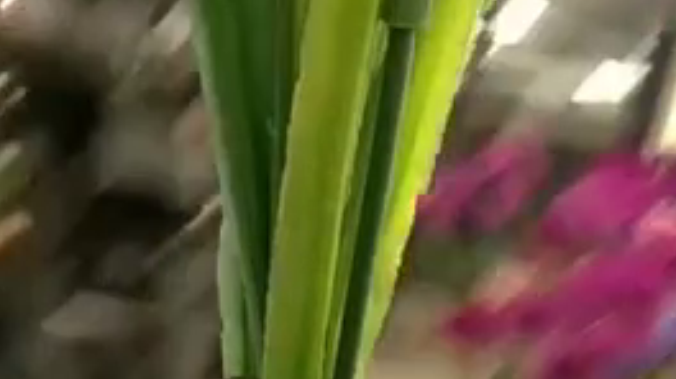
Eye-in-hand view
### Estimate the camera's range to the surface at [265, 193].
3.5 inches

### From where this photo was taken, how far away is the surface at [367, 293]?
3.5 inches

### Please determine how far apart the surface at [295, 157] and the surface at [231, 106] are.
0.5 inches

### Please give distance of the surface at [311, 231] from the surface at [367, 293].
0.4 inches

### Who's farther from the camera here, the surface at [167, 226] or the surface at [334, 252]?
the surface at [167, 226]

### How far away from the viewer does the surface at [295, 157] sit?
3.2 inches

